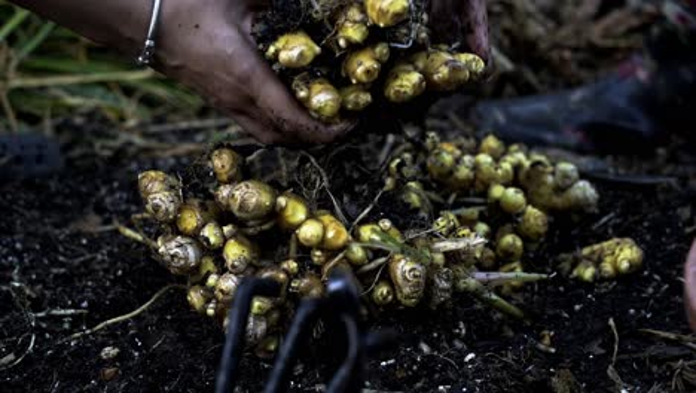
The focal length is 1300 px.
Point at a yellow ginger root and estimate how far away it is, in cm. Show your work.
Location: (609, 259)
Edges: (573, 270), (641, 250)
Size in the image = √((641 - 573)² + (270 - 250)²) = 71 px
Physical size ≈ 5.6 cm
Distance = focal length · physical size / size in the image = 1300 · 5.6 / 71 = 102.5 cm
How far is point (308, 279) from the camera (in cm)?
89.1
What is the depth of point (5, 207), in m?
1.171
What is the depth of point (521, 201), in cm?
102.5
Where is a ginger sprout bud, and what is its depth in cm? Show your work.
Location: (293, 49)
Edges: (266, 51), (320, 48)
Size in the image = √((320 - 266)² + (51 - 48)²) = 54 px
Physical size ≈ 3.6 cm
Distance = focal length · physical size / size in the image = 1300 · 3.6 / 54 = 86.7 cm
